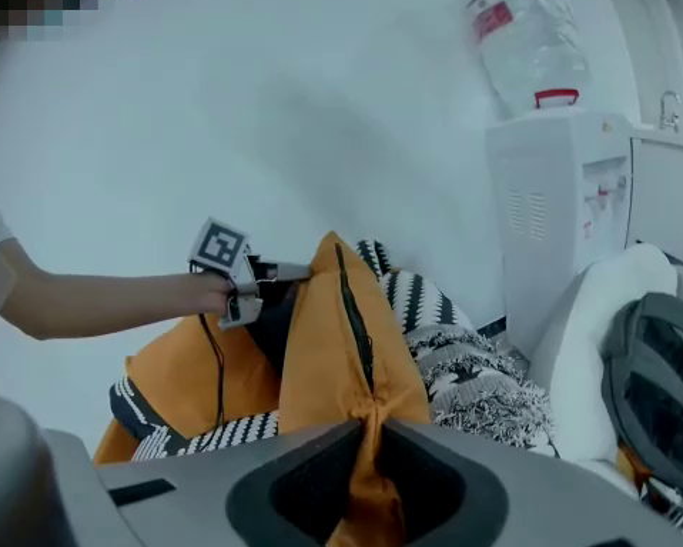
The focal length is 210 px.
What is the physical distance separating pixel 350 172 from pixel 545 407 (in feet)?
2.067

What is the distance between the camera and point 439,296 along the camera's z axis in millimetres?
405

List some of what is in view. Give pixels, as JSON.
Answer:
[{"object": "water dispenser", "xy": [561, 203]}]

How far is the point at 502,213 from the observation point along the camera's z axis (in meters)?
0.553

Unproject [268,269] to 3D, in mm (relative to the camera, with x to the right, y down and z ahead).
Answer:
(-111, -8, 331)

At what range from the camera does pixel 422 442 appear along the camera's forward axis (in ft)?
0.212

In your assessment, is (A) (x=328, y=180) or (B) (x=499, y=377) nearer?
(B) (x=499, y=377)

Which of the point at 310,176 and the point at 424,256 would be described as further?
the point at 424,256

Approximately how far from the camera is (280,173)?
22.16 inches

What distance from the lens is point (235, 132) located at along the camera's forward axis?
0.514m

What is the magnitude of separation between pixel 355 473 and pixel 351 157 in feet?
2.046

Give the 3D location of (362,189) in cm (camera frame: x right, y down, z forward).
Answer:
(5.5, -23.2, 58.5)

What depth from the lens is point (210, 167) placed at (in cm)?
54.3

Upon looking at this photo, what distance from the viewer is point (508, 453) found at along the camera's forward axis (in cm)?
4.5

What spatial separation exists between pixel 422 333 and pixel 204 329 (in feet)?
1.701

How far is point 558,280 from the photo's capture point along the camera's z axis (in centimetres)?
39.3

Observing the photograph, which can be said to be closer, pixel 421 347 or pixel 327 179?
pixel 421 347

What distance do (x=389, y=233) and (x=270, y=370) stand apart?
0.528 metres
